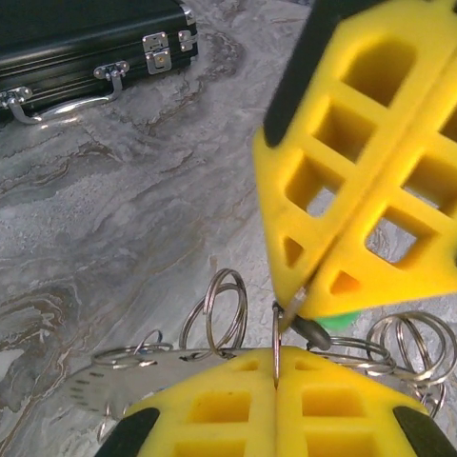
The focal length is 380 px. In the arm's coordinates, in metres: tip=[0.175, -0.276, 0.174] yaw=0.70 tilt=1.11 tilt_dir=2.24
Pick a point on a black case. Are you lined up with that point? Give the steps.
Black case: pixel (54, 48)
Going straight down, the gripper lands at: (257, 455)
Error right in the picture ≈ -0.194 m
Error up in the picture ≈ 0.306 m
Picture right, in the arm's axes = (cos(yaw), sin(yaw)) = (cos(0.70), sin(0.70)) = (0.765, 0.644)
Picture up, in the arm's axes = (-sin(yaw), cos(yaw)) = (-0.644, 0.765)
Move = error right * picture right + error up * picture up = -0.194 * (0.765, 0.644) + 0.306 * (-0.644, 0.765) = (-0.345, 0.109) m
Target = tip + move = (0.175, -0.276) + (-0.345, 0.109) = (-0.170, -0.167) m
Length of the move = sqrt((-0.345)^2 + 0.109^2) = 0.362 m
Lined up (within 0.02 m)? 0.362 >= 0.02, so no
